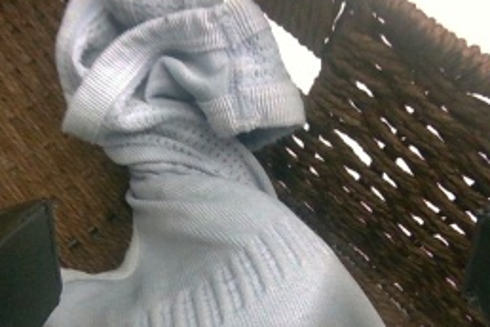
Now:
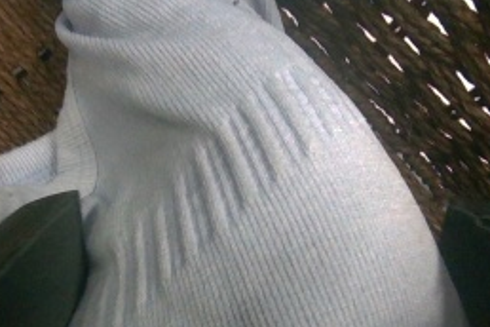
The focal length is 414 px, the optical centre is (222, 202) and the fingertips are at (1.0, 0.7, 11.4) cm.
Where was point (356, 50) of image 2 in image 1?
[331, 209]
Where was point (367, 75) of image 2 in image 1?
[342, 226]
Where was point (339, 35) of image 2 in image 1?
[319, 199]
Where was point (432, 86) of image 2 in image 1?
[385, 233]
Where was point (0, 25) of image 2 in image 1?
[82, 198]
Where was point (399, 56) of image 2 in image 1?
[359, 213]
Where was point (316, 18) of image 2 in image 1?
[301, 188]
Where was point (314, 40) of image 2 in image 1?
[304, 202]
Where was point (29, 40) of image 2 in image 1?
[100, 208]
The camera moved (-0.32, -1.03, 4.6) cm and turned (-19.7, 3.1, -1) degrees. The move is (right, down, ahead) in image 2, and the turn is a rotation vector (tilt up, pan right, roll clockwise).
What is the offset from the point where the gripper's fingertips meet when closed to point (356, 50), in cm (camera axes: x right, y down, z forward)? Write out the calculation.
In image 1: (331, 209)
Lens distortion: small
Corrected for the turn = (331, 209) rotated by (19.7, -3.1, 1) degrees = (314, 64)
Shift in x = 314 - 356 = -42 px
Pixels from centre = 314 - 222 = 92 px
Depth = (focal length * move right - pixels from centre * move ahead) / shift = (414 * (-0.32) - 92 * 4.6) / (-42) = (-132.48 - 423.2) / (-42) = -555.68 / (-42) = 13.2 cm
Right of the camera = (x - centre x) * depth / focal length = (356 - 222) * 13.2 / 414 = 4.3 cm
Down from the camera = (y - centre y) * depth / focal length = (50 - 202) * 13.2 / 414 = -4.8 cm
Offset = (right, down, depth) - fingertips = (4.3, -4.8, 13.2) - (1.0, 0.7, 11.4) = (3.3, -5.5, 1.8) cm
Would the fingertips close on that exact spot? no
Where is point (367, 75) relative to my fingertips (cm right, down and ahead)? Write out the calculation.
In image 1: (342, 226)
Lens distortion: small
Corrected for the turn = (342, 226) rotated by (19.7, -3.1, 1) degrees = (323, 83)
Shift in x = 323 - 367 = -44 px
Pixels from centre = 323 - 222 = 101 px
Depth = (focal length * move right - pixels from centre * move ahead) / shift = (414 * (-0.32) - 101 * 4.6) / (-44) = (-132.48 - 464.6) / (-44) = -597.08 / (-44) = 13.6 cm
Right of the camera = (x - centre x) * depth / focal length = (367 - 222) * 13.6 / 414 = 4.8 cm
Down from the camera = (y - centre y) * depth / focal length = (75 - 202) * 13.6 / 414 = -4.2 cm
Offset = (right, down, depth) - fingertips = (4.8, -4.2, 13.6) - (1.0, 0.7, 11.4) = (3.8, -4.9, 2.2) cm
Would the fingertips close on that exact spot? no
